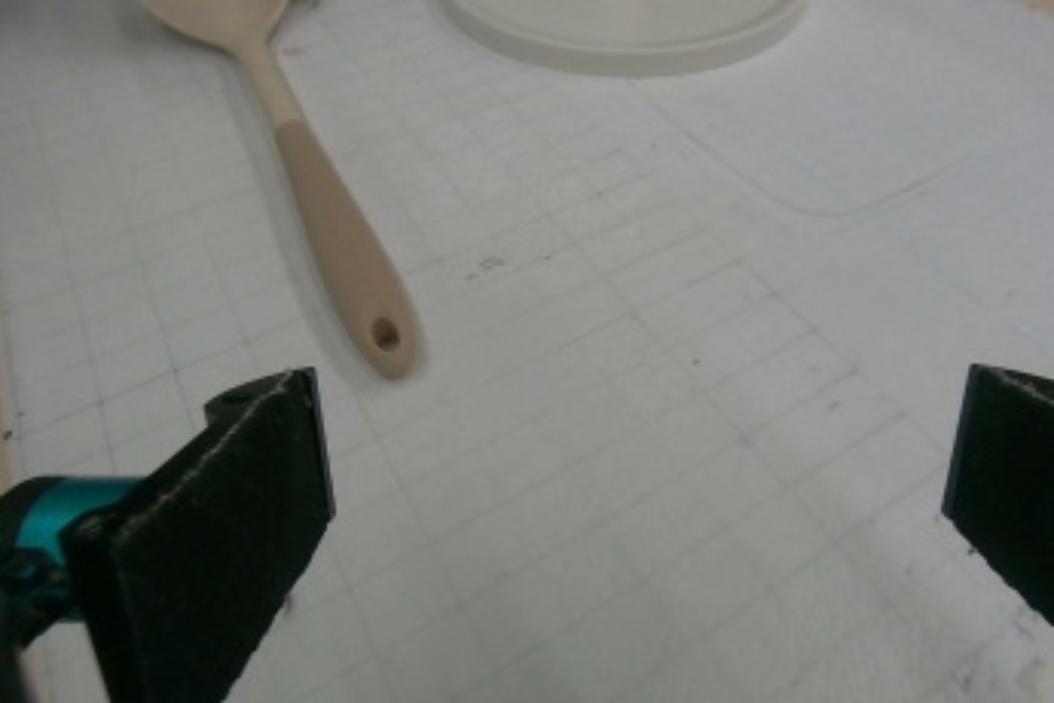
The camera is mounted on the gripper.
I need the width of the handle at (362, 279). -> 2.3 centimeters
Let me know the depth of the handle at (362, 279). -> 21.9 centimeters
